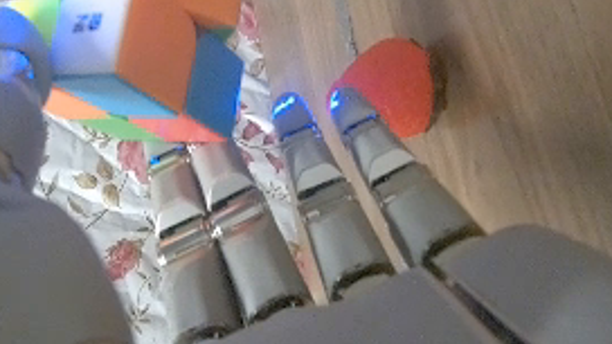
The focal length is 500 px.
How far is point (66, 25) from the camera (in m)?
0.118
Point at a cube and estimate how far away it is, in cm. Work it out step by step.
Pixel: (124, 43)
Opposite edges: (57, 29), (194, 56)
Apparent size = sqrt((194 - 57)^2 + (56 - 29)^2) = 140 px
Actual size: about 3.2 cm
Depth = focal length * actual size / apparent size = 500 * 3.2 / 140 = 11.4 cm
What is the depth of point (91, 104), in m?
0.127
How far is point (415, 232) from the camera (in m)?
0.106
